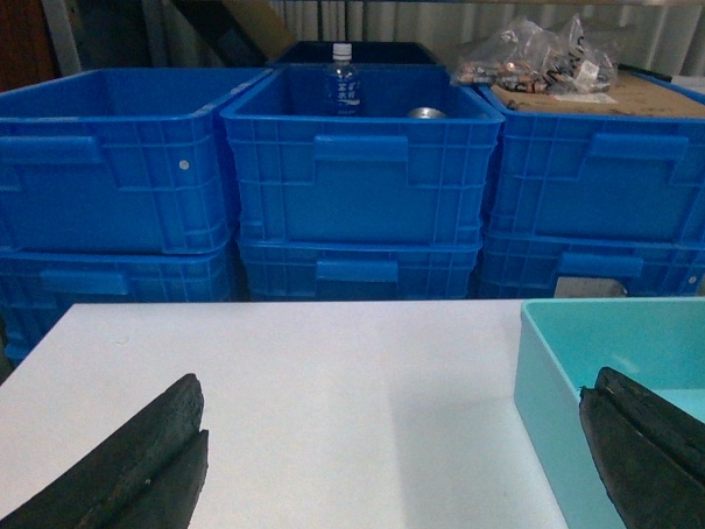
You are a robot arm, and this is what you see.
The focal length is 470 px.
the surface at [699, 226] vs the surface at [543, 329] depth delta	19.2 cm.
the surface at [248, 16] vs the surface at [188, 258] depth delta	78.1 cm.
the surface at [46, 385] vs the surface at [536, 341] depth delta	10.0 cm.
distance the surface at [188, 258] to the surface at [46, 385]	19.2 cm.
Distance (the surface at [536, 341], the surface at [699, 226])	40.2 cm.
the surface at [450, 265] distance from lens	60.3 cm.
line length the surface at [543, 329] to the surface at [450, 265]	20.9 cm.
